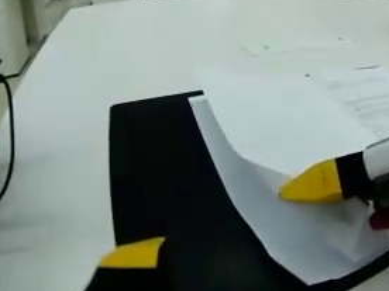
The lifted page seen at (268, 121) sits 35 cm from the camera.
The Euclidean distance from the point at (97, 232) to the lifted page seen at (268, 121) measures 23 cm.
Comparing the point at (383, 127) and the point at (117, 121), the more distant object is the point at (117, 121).
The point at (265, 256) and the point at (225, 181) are 9 cm apart.
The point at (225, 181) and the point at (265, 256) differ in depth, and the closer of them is the point at (265, 256).
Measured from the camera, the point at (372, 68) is 47 cm away.
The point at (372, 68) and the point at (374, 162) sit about 41 cm from each other.
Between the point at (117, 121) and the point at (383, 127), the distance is 34 cm.
